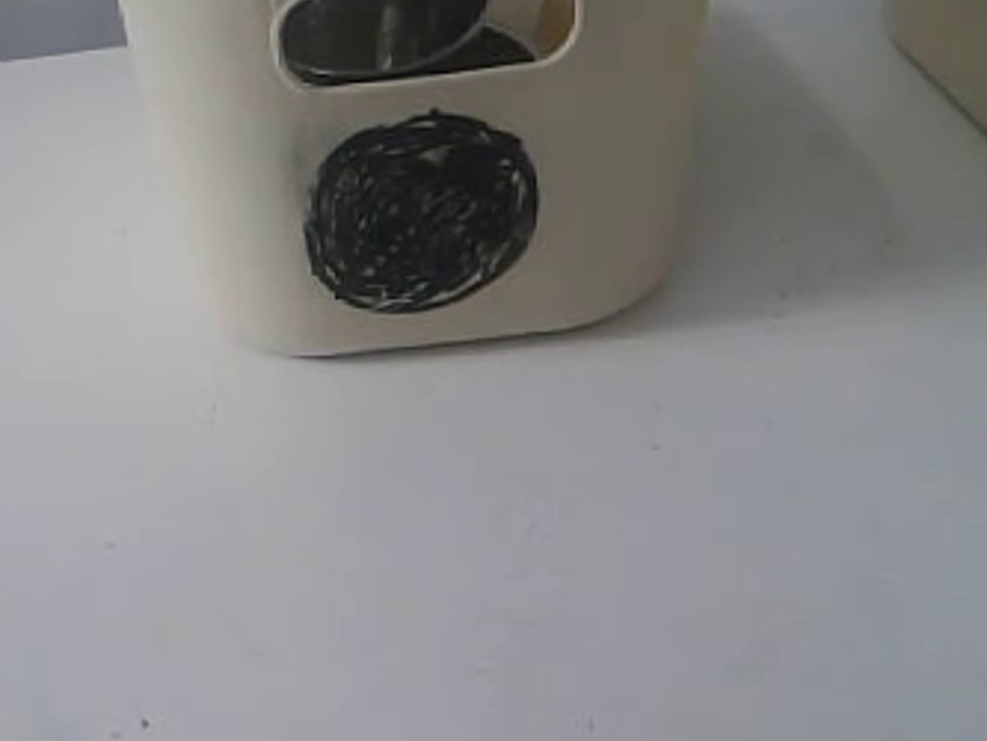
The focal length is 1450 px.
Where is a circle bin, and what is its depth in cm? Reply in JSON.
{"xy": [449, 203], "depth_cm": 40.7}
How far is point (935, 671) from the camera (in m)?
0.326
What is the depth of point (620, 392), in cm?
42.4
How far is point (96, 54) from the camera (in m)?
0.695
